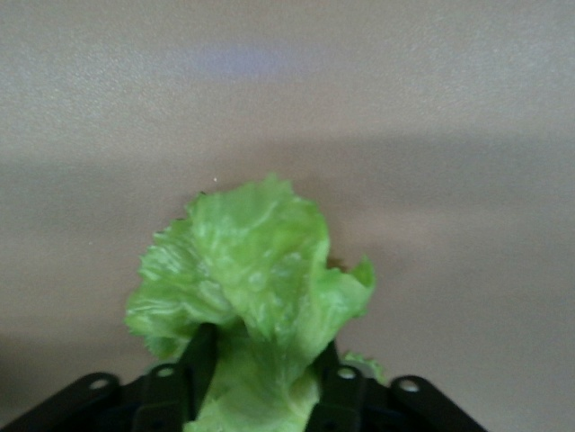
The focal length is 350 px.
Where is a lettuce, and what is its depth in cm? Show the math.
Location: (238, 265)
Opposite edges: (143, 257), (320, 350)
Size in the image = √((320 − 143)² + (350 − 257)²) = 200 px
Actual size ≈ 7.7 cm
Distance from the camera = focal length × actual size / size in the image = 350 × 7.7 / 200 = 13.5 cm
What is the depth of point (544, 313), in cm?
16.0
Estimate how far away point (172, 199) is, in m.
0.141
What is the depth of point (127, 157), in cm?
13.6
